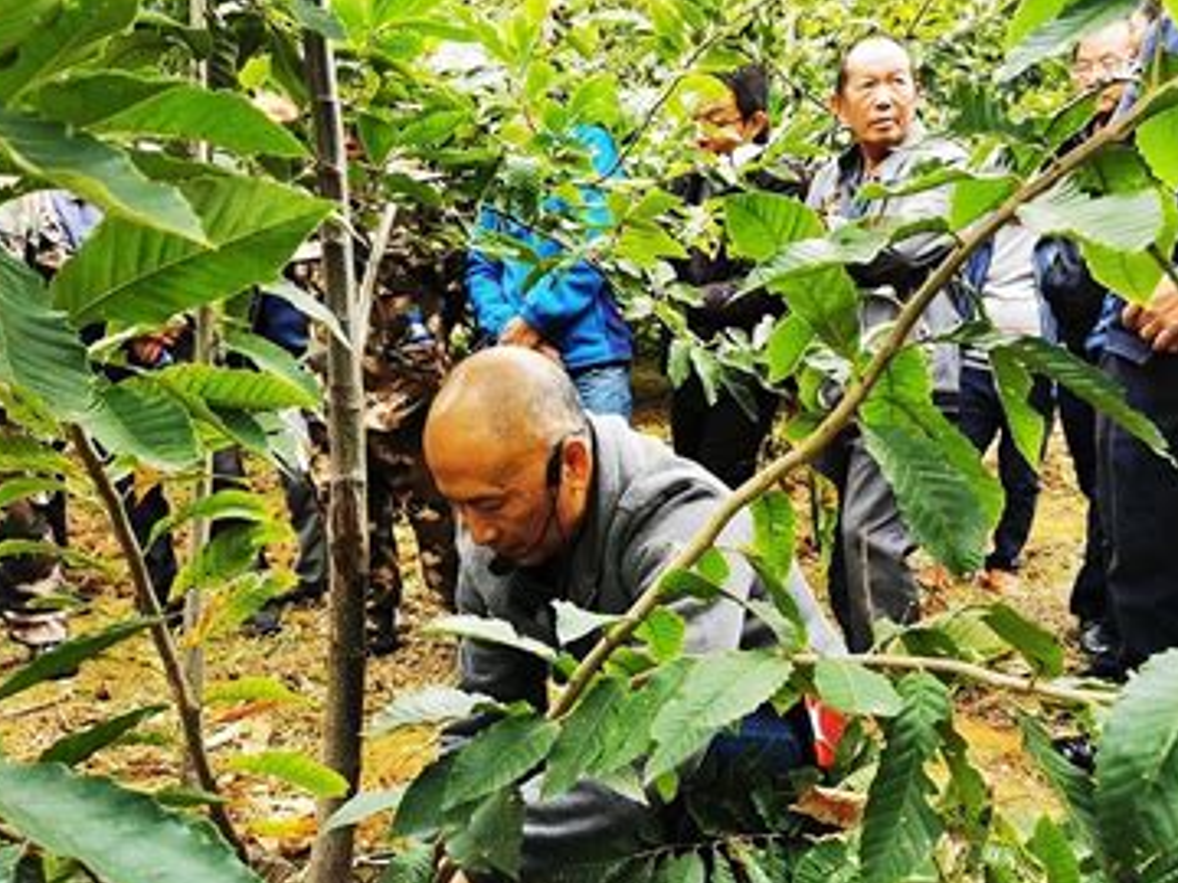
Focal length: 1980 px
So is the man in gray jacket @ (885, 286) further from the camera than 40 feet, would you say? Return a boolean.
false

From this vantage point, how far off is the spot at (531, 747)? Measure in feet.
7.9 feet

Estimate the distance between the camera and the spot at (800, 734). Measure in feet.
11.5 feet

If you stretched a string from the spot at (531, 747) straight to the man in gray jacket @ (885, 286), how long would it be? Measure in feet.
7.5 feet

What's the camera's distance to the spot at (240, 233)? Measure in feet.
6.6 feet

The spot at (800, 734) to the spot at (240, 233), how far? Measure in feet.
5.9 feet

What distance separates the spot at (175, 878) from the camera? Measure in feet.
6.0 feet

